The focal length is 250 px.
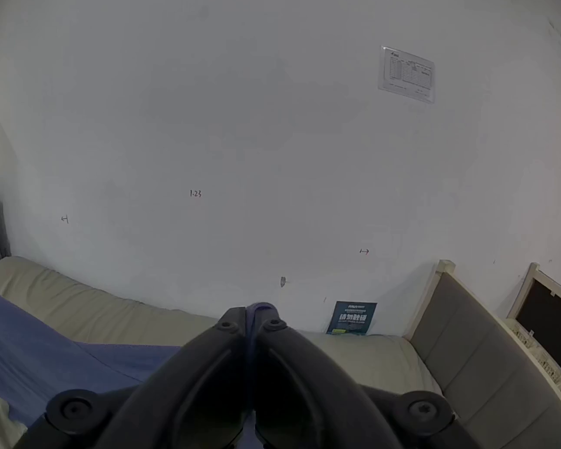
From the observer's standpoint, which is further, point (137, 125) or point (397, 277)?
point (397, 277)

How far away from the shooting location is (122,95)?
67.1 centimetres

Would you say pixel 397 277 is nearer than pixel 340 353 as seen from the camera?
No

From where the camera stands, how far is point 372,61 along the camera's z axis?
65.9 cm

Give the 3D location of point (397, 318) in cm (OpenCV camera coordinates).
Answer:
(51.2, 40.8, 96.0)

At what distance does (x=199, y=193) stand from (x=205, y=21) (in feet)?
1.985

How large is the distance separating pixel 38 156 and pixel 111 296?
2.444 ft

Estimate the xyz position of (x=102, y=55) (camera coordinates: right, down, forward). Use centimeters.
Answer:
(-66.1, -64.0, 61.0)

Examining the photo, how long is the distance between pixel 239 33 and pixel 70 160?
83.1 centimetres

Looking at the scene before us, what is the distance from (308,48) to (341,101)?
0.202 m

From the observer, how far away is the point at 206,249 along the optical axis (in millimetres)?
852

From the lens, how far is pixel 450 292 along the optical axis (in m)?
0.727

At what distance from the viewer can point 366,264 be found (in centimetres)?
87.8

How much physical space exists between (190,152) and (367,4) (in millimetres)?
815

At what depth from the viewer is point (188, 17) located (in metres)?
0.594

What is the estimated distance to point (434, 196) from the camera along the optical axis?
2.627 feet

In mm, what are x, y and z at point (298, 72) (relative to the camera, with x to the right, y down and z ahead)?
(69, -471, 672)

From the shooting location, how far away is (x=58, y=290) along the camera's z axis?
2.408 ft

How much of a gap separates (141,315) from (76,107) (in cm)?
87.4

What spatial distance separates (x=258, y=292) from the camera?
90.8 centimetres

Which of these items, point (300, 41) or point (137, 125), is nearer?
point (300, 41)
